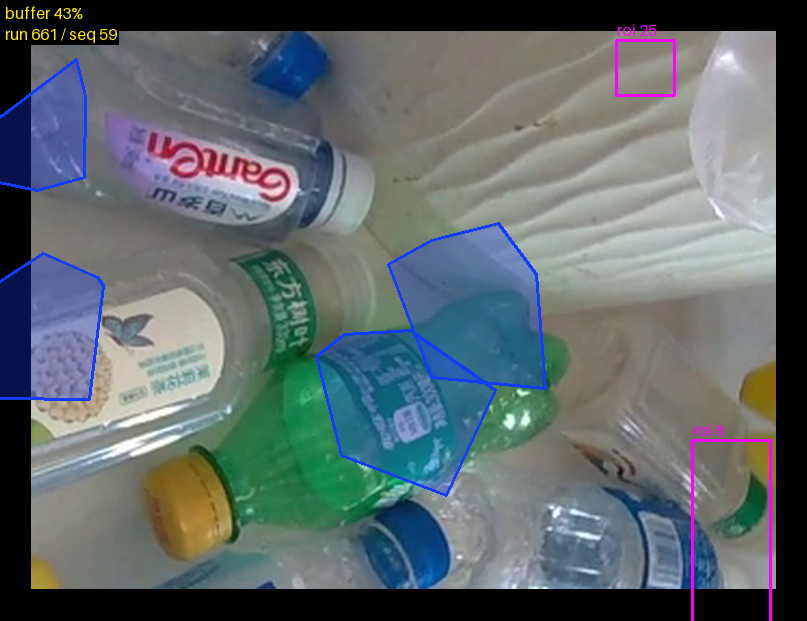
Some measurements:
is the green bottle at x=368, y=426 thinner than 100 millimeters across yes
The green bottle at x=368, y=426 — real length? around 159 millimeters
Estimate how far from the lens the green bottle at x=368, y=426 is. around 271 millimeters
